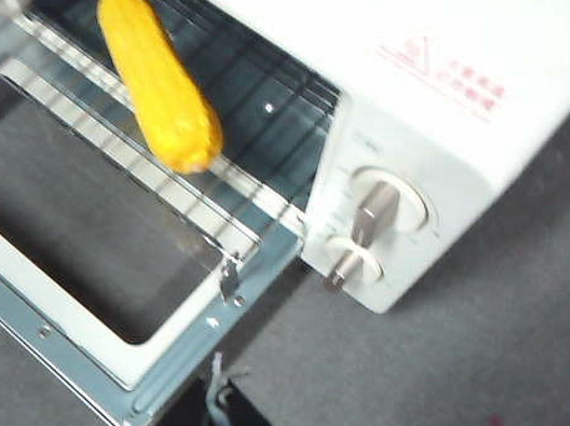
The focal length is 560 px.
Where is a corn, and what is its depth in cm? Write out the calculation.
Position in the image: (159, 80)
Edges: (127, 93), (180, 62)
Size in pixels = √((180 - 127)² + (93 - 62)²) = 61 px
Physical size ≈ 3.5 cm
Depth = focal length × physical size / size in pixels = 560 × 3.5 / 61 = 32.1 cm
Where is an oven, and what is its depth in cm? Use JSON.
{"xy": [479, 60], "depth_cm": 20.6}
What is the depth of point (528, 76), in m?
0.203
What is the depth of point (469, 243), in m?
0.399
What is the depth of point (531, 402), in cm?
36.4
